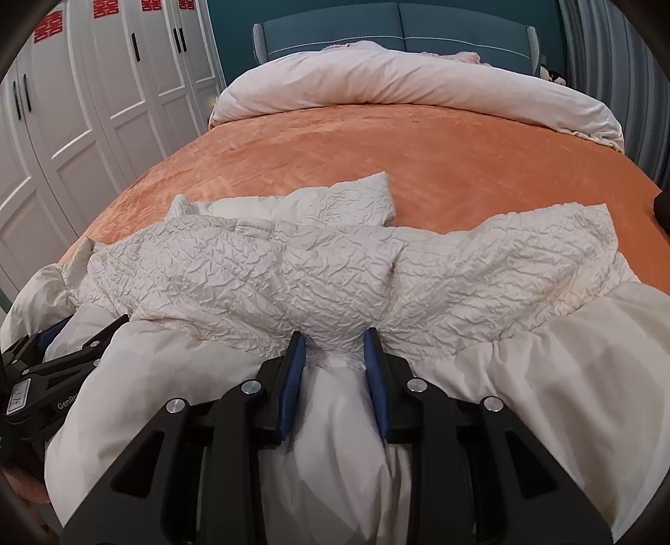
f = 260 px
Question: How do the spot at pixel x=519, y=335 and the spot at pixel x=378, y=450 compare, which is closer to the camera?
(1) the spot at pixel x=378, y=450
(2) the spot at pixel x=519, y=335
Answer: 1

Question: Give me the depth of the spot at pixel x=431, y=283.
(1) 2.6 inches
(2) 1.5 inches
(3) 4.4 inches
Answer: 3

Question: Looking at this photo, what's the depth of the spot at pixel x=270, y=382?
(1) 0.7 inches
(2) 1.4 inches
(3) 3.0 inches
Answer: 3

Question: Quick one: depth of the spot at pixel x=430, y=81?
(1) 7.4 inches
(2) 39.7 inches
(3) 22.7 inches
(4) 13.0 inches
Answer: 3

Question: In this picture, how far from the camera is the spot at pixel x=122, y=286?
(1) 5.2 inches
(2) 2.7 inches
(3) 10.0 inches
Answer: 1

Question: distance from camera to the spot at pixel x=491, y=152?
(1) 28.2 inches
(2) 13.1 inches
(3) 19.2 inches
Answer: 2

